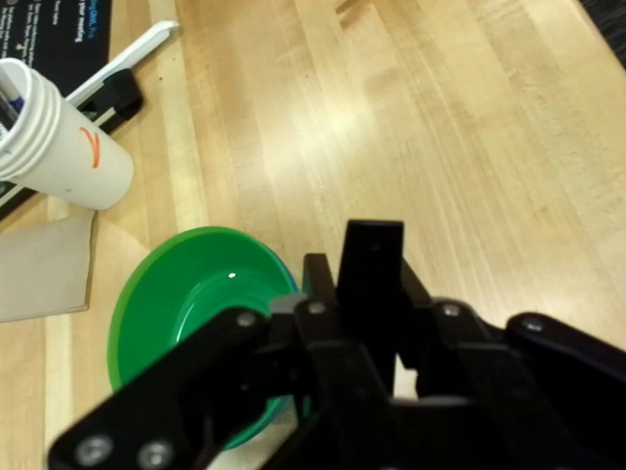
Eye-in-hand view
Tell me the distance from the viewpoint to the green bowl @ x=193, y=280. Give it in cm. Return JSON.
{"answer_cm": 30.1}

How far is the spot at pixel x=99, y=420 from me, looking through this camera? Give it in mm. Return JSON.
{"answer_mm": 82}

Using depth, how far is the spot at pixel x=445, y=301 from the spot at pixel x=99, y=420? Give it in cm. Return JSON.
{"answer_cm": 9.2}

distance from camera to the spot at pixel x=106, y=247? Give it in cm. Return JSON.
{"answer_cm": 37.7}

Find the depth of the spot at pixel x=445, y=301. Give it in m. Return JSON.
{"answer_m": 0.135}

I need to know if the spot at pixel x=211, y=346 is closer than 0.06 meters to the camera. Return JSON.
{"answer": false}

